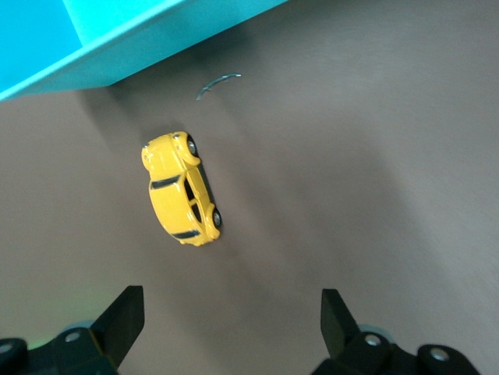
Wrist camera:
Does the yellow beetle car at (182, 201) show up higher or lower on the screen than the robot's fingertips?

The yellow beetle car at (182, 201) is higher in the photo.

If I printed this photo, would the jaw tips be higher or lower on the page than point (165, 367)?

The jaw tips are higher in the photo.

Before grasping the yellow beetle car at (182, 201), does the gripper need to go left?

yep

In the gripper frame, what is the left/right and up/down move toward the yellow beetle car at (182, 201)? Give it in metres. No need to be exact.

It's 0.05 m to the left and 0.05 m up in the gripper's frame.

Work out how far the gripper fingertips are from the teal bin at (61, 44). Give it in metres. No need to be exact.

Distance is 0.24 m.

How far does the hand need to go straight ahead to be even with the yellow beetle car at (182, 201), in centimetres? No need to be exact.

I'd say 9 cm.

